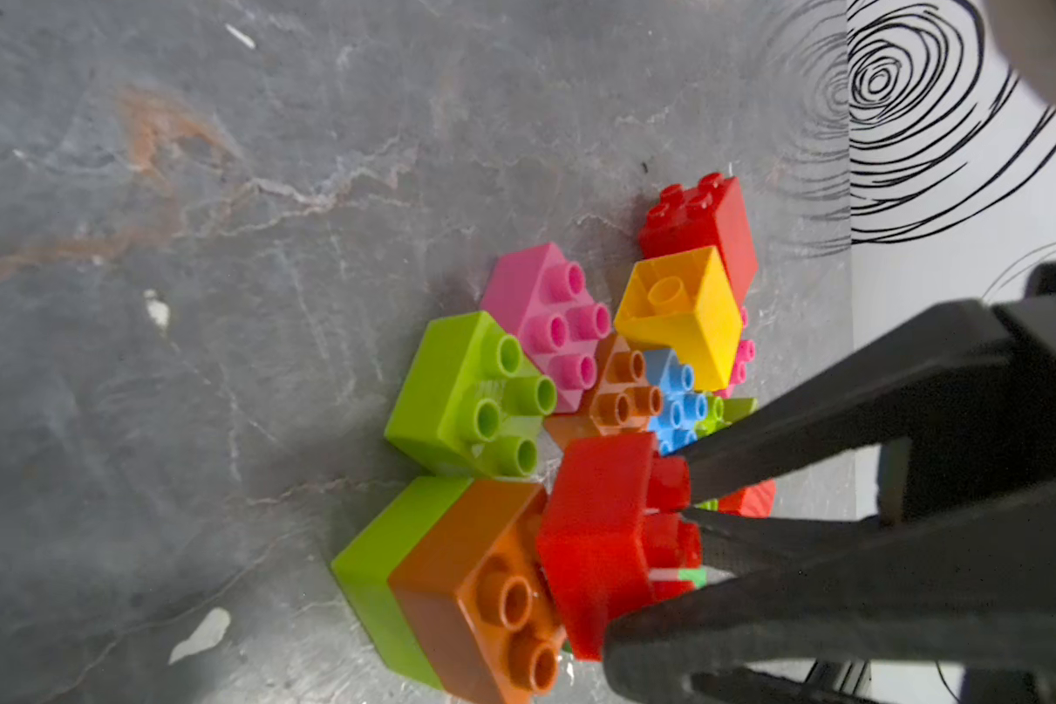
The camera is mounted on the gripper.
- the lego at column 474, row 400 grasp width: 3.5 centimetres
